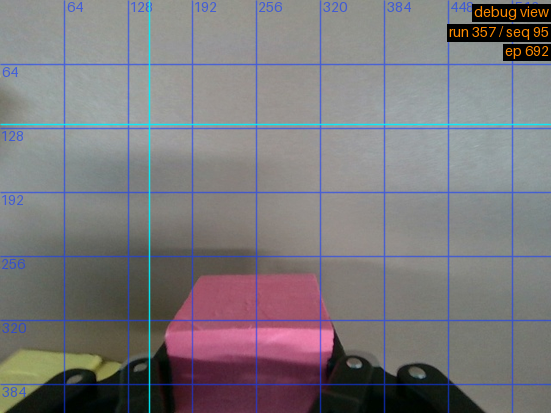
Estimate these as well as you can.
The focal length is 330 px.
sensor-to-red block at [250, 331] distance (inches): 4.5
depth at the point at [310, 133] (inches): 8.6
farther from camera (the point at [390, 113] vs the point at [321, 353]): point at [390, 113]
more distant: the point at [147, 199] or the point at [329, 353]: point at [147, 199]
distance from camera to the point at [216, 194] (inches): 9.0
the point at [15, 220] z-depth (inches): 9.4
